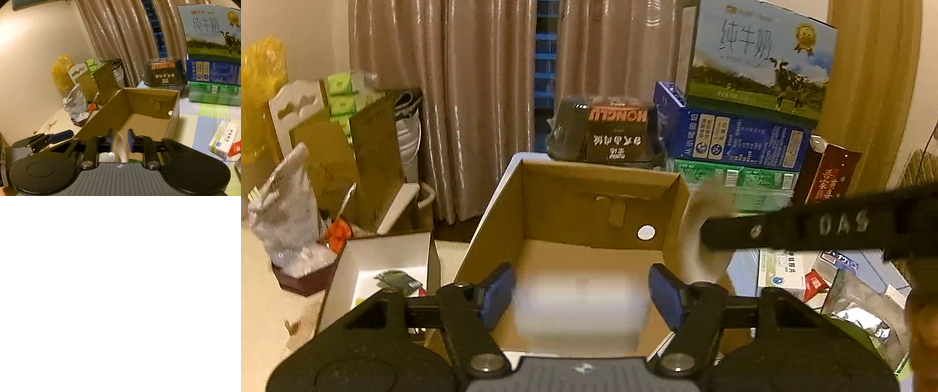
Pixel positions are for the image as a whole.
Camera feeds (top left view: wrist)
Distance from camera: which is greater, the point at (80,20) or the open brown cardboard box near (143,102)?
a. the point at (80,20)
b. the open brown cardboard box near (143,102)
a
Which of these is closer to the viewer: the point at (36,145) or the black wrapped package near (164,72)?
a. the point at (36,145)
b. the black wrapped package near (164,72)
a
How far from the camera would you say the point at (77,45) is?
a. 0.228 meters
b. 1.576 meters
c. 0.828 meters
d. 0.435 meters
b
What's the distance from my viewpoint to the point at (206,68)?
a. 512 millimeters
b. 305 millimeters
b
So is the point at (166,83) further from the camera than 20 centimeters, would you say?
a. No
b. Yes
b
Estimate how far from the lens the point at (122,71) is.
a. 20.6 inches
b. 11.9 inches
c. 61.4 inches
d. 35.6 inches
c
